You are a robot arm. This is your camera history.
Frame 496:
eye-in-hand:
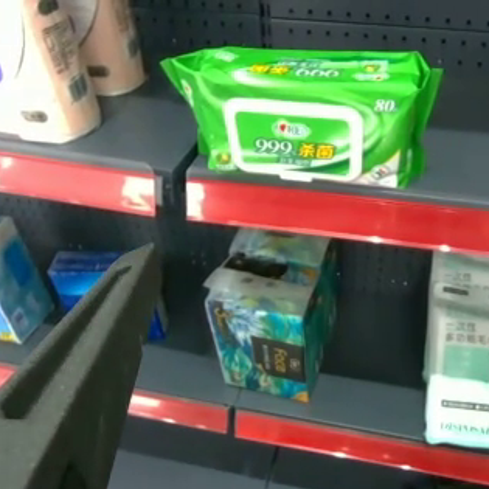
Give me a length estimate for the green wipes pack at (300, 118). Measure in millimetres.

194 mm.

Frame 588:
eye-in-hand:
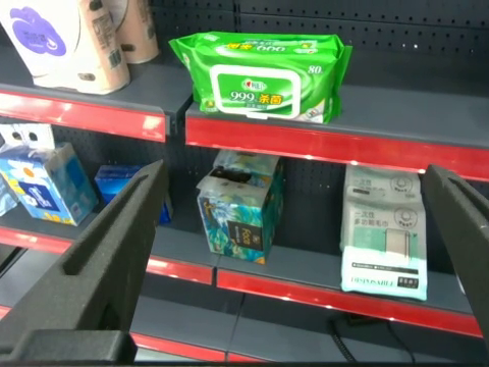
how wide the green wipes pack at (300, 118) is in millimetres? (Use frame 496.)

It measures about 106 mm.

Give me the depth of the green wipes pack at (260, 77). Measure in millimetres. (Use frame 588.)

Estimated at 405 mm.

